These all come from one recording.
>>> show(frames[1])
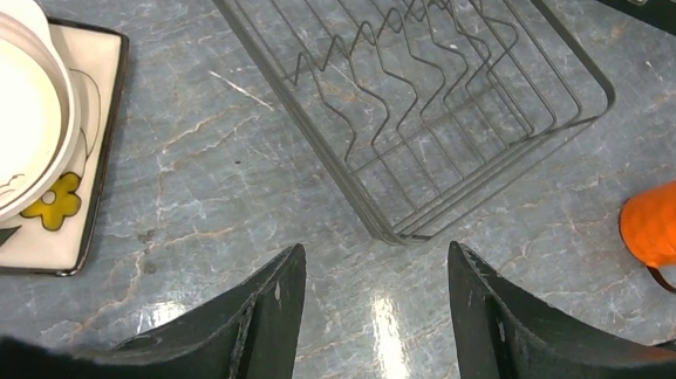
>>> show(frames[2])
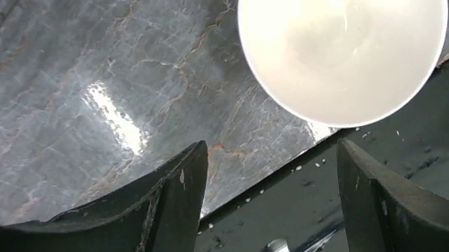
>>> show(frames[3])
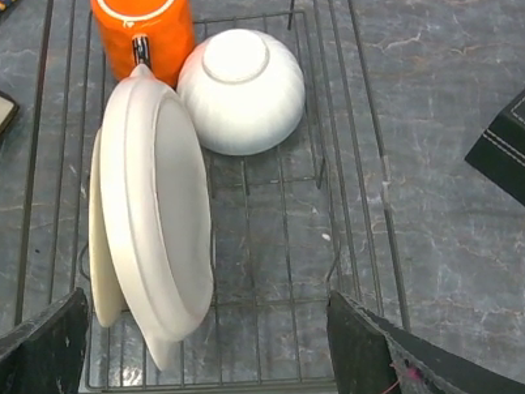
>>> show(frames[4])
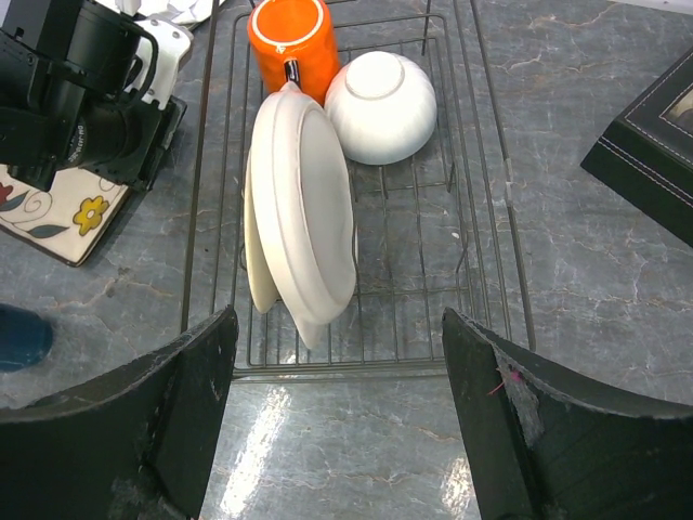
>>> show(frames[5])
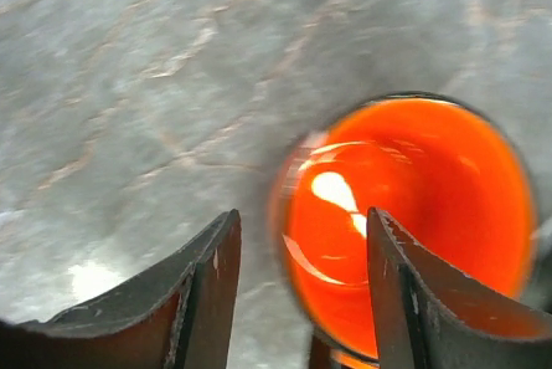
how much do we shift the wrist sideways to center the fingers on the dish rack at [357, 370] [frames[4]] right: 0.6 in
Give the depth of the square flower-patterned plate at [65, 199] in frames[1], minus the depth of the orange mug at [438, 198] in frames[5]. 6.5 in
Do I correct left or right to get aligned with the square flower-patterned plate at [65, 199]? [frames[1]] left
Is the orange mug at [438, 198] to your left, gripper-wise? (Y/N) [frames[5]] N
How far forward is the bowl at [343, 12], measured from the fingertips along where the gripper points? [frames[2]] 4.7 in
